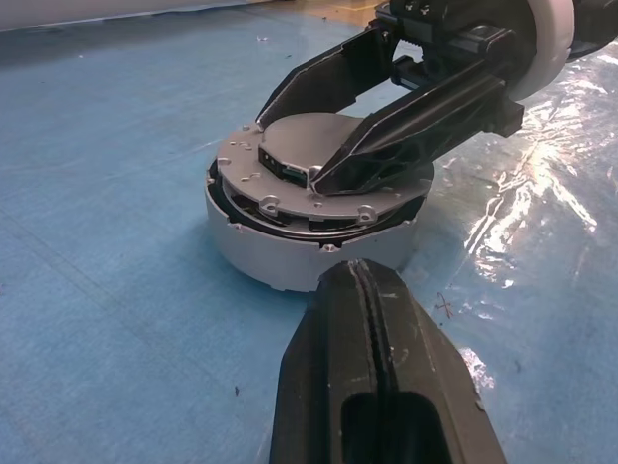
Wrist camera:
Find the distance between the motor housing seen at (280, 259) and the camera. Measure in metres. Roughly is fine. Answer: 0.14
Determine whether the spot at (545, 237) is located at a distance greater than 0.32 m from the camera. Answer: no
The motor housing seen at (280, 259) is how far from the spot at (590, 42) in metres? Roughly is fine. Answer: 0.15
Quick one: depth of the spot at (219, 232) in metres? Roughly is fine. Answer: 0.15
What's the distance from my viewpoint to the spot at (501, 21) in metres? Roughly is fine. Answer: 0.14
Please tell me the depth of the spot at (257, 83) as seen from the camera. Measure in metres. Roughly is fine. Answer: 0.36
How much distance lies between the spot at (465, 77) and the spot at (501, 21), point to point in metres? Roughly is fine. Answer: 0.03
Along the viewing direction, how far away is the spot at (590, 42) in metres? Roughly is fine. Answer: 0.15
